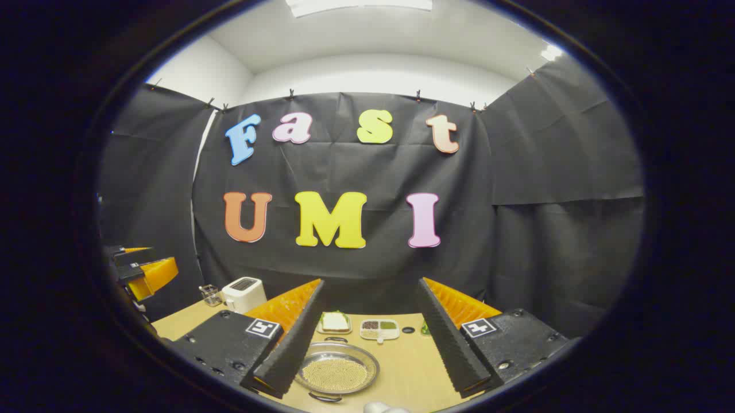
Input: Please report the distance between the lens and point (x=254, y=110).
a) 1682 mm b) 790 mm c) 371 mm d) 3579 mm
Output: b) 790 mm
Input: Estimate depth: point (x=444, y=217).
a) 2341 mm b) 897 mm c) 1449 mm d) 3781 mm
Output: b) 897 mm
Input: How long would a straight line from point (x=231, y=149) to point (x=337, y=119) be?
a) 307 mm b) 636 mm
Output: b) 636 mm
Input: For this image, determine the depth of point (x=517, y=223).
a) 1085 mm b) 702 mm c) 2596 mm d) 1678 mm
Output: b) 702 mm
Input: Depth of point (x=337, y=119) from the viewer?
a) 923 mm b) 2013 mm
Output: a) 923 mm
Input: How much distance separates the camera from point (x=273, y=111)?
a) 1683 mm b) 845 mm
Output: b) 845 mm
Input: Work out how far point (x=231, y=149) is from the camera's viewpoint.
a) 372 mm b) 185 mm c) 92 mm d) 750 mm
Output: d) 750 mm
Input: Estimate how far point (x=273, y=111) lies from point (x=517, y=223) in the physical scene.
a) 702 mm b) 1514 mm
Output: b) 1514 mm
